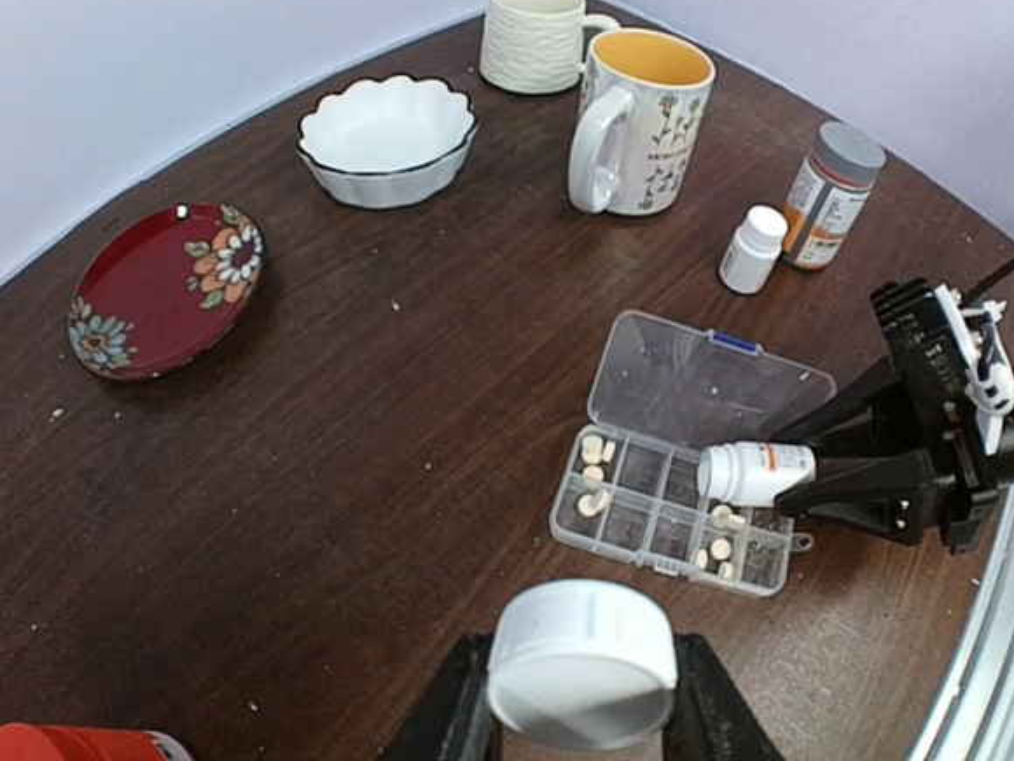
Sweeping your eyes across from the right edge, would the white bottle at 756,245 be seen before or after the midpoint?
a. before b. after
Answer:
a. before
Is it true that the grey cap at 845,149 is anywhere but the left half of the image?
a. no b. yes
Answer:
b. yes
